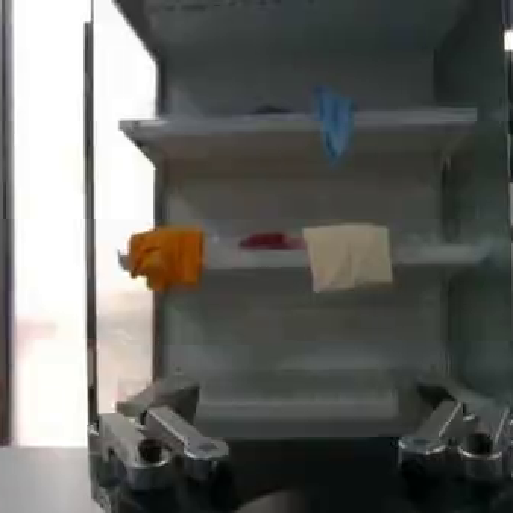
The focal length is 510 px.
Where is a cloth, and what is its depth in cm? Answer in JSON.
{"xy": [349, 257], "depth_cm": 118.8}
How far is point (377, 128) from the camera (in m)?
1.24
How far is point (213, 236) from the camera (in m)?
1.61
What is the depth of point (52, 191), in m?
1.88
